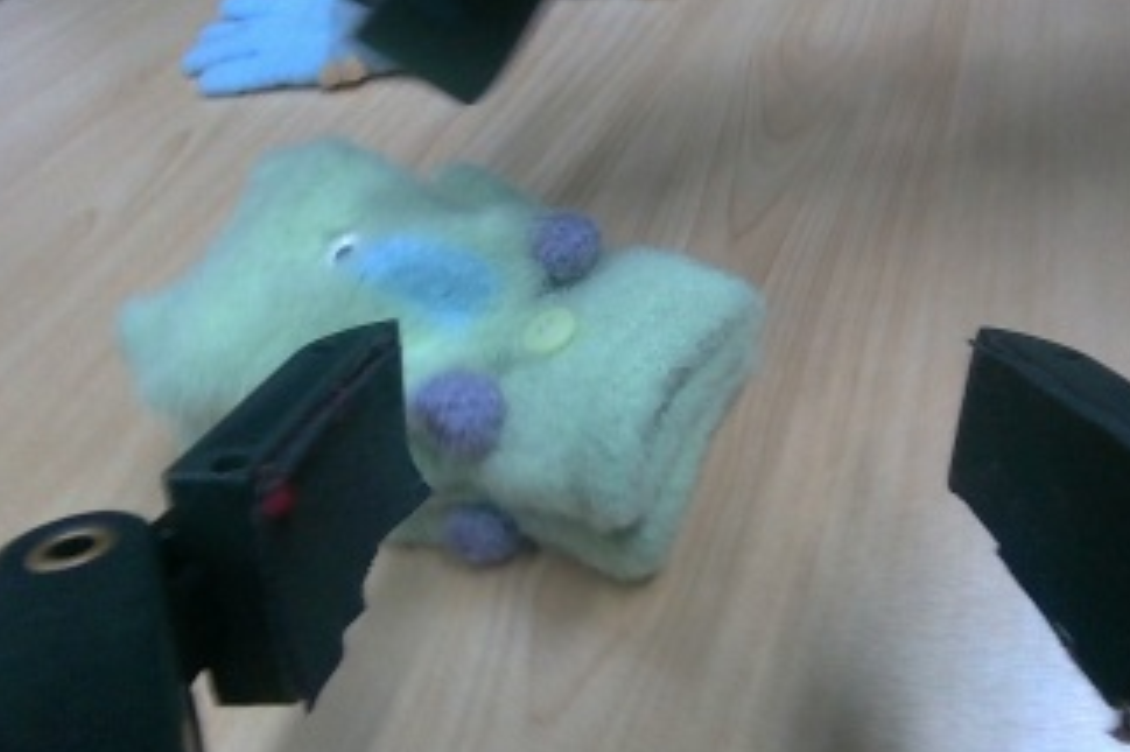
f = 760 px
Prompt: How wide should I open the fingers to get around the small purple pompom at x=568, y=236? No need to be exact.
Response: around 13 mm

